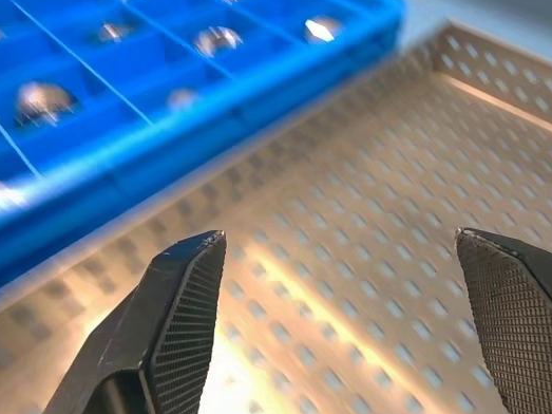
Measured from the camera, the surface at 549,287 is 68 mm away.
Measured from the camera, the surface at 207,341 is 85 mm away.
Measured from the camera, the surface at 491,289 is 85 mm away.
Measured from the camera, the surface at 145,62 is 318 mm away.
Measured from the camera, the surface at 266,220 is 246 mm away.
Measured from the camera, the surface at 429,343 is 200 mm away.
